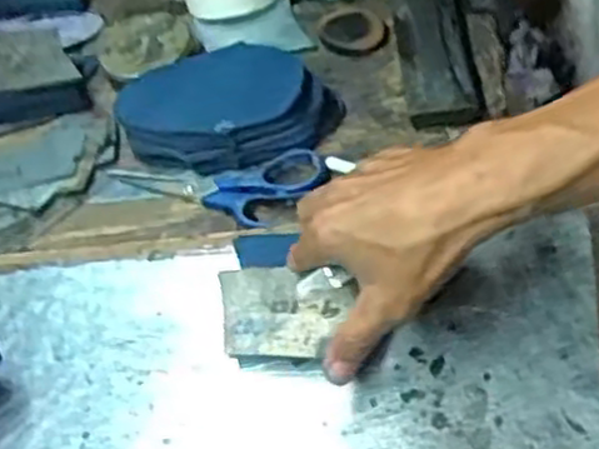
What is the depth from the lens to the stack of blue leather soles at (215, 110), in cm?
65.6
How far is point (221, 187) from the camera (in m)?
0.63
